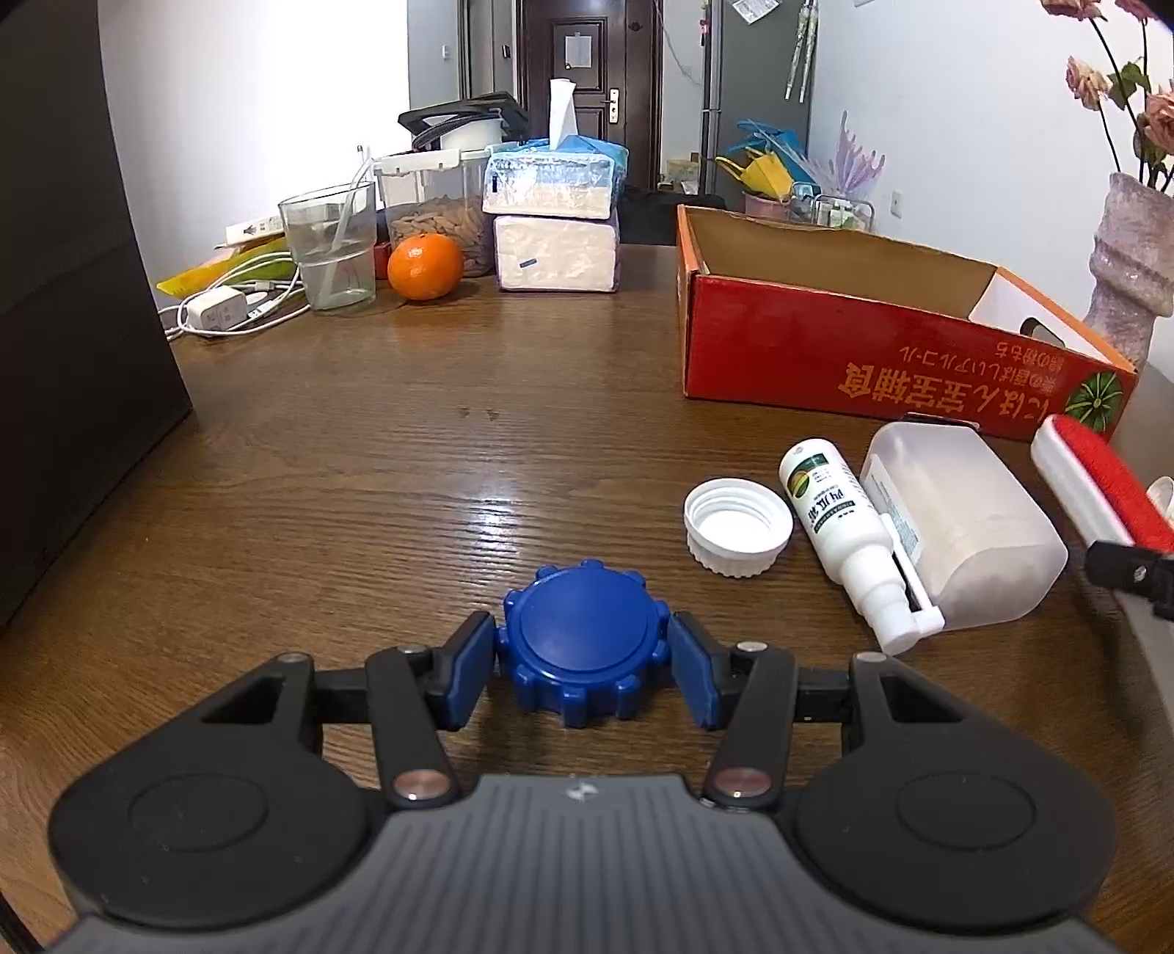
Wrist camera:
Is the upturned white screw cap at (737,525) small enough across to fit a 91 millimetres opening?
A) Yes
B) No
A
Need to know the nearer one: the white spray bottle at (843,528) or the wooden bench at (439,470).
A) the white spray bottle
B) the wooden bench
A
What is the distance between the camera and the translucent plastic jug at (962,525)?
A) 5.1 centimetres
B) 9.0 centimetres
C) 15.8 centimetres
C
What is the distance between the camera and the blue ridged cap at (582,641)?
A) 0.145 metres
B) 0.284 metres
A
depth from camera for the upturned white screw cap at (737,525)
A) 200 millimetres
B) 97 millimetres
A
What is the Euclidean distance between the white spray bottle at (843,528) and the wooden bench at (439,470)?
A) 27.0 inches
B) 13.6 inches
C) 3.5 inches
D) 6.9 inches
D
